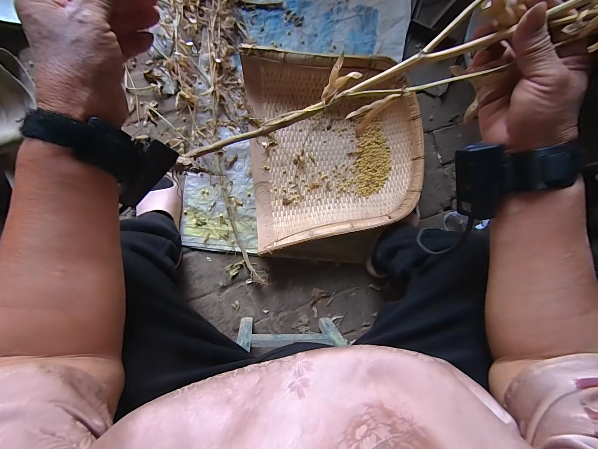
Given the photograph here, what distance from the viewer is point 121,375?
0.231m

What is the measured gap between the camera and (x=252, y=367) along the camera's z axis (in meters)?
0.217

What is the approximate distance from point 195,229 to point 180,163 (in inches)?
13.80

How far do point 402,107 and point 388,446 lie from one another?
731 mm

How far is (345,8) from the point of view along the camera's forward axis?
74.4 centimetres

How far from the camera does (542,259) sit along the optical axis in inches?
9.16

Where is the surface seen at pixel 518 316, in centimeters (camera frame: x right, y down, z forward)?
(20.4, 8.5, 24.6)

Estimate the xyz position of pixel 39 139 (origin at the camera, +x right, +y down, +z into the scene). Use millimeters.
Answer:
(-180, -59, 183)

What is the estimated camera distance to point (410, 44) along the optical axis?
0.781 meters

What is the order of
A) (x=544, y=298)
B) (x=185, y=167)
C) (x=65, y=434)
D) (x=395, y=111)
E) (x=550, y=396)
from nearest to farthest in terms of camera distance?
(x=65, y=434), (x=550, y=396), (x=544, y=298), (x=185, y=167), (x=395, y=111)

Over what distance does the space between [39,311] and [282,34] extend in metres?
0.813

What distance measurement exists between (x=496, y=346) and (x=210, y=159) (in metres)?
0.670

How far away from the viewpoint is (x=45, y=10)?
18.1 centimetres

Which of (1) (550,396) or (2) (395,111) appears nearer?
(1) (550,396)

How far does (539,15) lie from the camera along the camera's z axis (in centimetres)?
20.0

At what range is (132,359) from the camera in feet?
0.827

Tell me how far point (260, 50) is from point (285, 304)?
63.5 centimetres

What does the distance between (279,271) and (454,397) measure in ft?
1.812

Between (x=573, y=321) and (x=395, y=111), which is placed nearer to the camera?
(x=573, y=321)

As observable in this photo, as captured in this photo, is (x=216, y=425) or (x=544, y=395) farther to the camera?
(x=544, y=395)

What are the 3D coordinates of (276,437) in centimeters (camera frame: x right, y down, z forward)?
(-1.4, 13.3, 16.5)

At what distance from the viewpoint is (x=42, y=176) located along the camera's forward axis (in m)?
0.184

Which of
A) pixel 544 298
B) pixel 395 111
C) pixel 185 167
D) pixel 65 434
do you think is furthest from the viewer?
pixel 395 111
